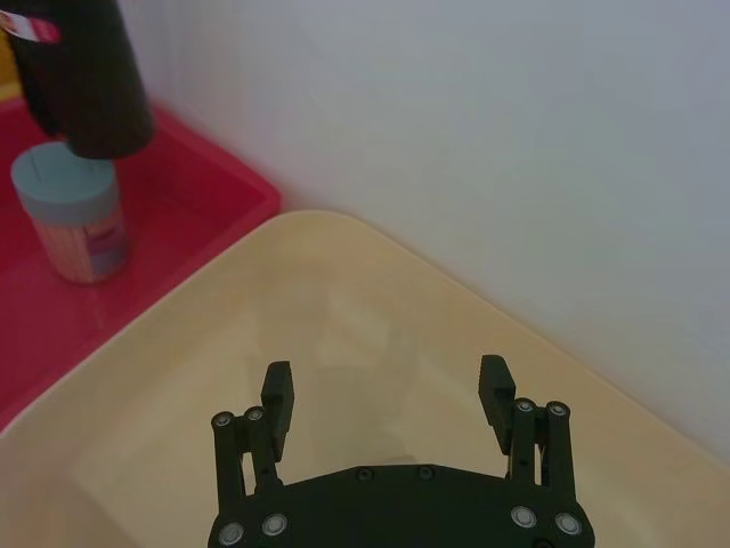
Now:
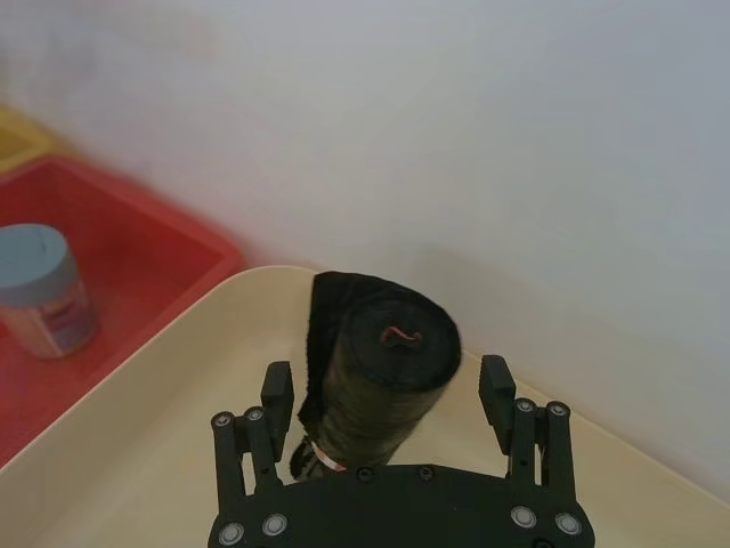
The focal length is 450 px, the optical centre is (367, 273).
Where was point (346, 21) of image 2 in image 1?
out of view
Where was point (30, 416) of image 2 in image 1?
[63, 337]
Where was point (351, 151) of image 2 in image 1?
[414, 103]
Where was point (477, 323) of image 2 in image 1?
[512, 286]
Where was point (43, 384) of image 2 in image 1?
[76, 307]
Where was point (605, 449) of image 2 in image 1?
[618, 412]
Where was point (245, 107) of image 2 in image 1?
[306, 47]
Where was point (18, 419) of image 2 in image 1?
[52, 339]
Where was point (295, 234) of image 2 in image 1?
[336, 183]
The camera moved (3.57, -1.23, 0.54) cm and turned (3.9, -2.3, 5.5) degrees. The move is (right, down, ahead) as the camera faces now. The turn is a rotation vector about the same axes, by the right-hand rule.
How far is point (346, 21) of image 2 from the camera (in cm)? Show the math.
In image 1: out of view, so can't triangulate
Depth ≈ 19.8 cm
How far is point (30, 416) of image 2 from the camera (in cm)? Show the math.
In image 1: (63, 337)
Lens distortion: small
With the camera's turn undone = (63, 337) rotated by (-3.9, 2.3, -5.5) degrees = (93, 394)
Parallax in x = 93 - 30 = 63 px
Pixels from centre = 93 - 367 = -274 px
Depth = (focal length · move right - pixels from centre · move ahead) / parallax = (450 · 3.57 - (-274) · 0.54) / 63 = (1606.5 - (-147.96)) / 63 = 1754.46 / 63 = 27.8 cm
